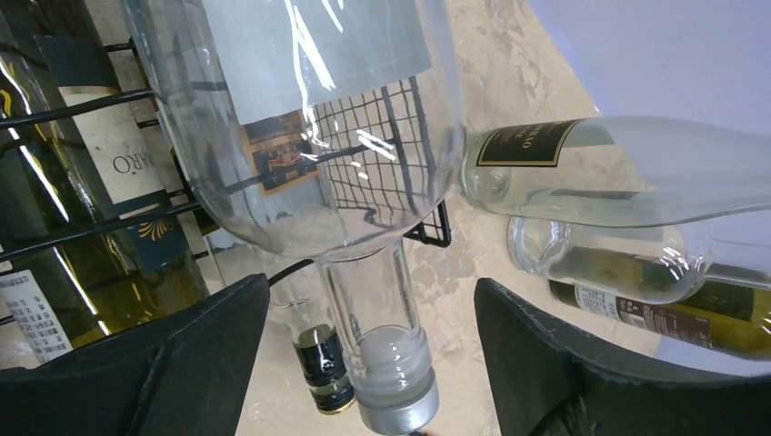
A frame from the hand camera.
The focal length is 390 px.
**How should I move, left or right, to get my gripper in line with the gold-capped wine bottle at (718, 320)?**
right

**How deep is the gold-capped wine bottle at (718, 320) relative to the fingertips, in the gripper's pointing direction? Use m. Roughly is fine.**
0.08

